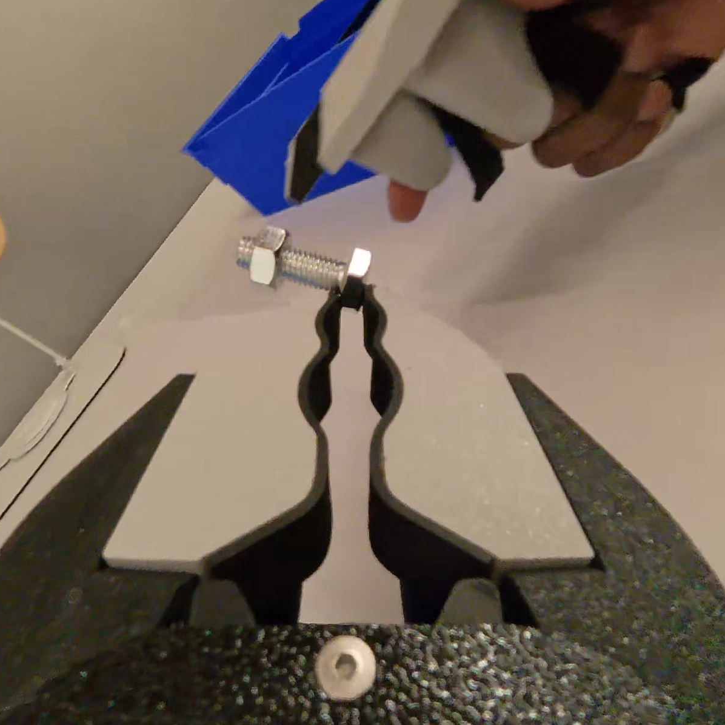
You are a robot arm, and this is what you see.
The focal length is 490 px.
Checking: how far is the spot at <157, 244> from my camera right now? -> Roughly 28.4in.
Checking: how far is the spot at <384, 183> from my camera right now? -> Roughly 15.1in.
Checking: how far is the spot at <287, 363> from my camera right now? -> Roughly 3.9in.
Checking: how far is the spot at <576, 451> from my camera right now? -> Roughly 3.3in.
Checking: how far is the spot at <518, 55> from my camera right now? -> Roughly 5.2in.
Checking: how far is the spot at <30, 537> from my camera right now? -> Roughly 2.6in.
